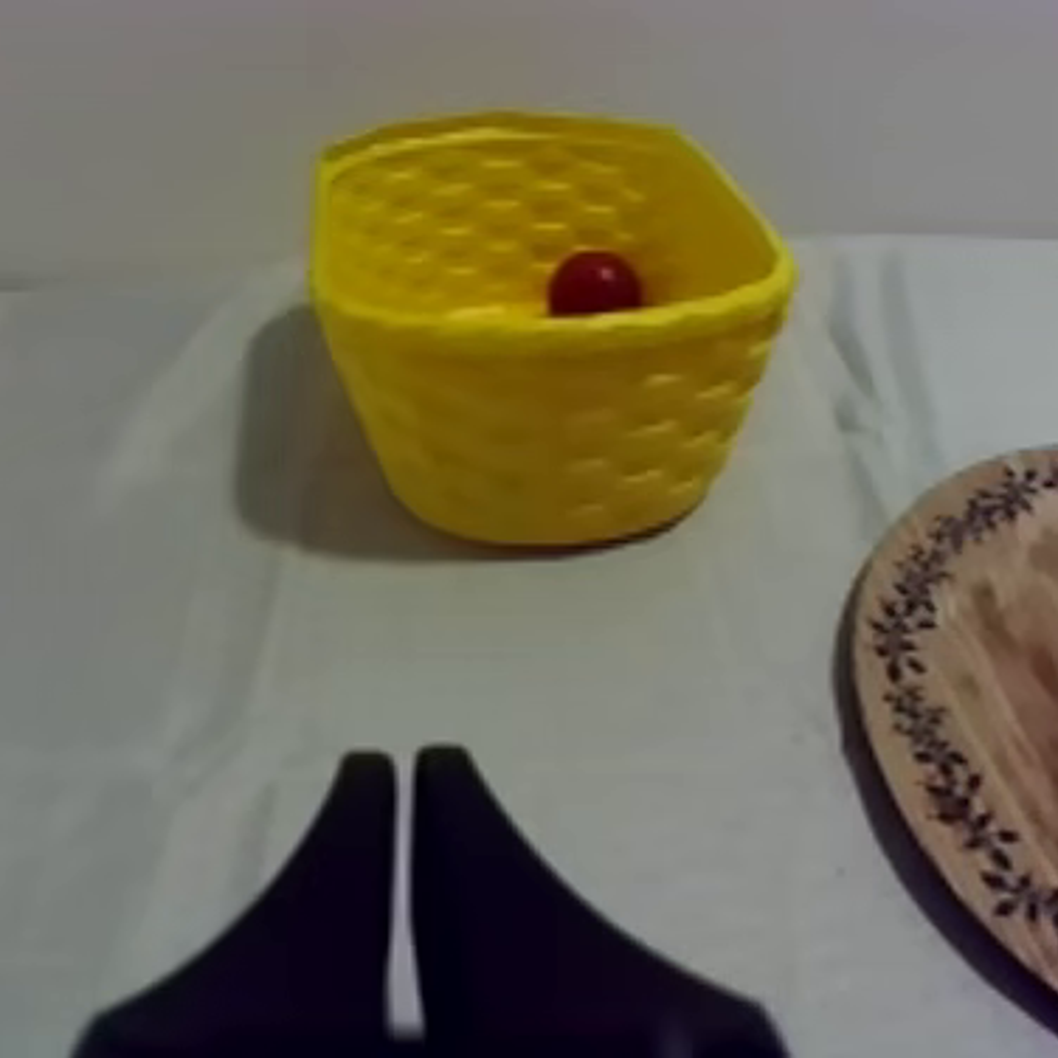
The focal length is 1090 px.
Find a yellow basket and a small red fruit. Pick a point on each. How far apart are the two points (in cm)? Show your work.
Yellow basket: pixel (550, 423), depth ~ 39.2 cm
Small red fruit: pixel (597, 279), depth ~ 54.1 cm
Offset in the image plane ~ 10.4 cm
Depth offset = 54.1 - 39.2 = 14.9 cm
Straight-line distance = sqrt(offset in the image plane**2 + depth offset**2) = sqrt(10.4**2 + 14.9**2) = 18.2 cm
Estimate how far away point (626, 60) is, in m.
0.601
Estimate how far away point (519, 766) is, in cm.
36.4
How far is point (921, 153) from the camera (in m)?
0.612
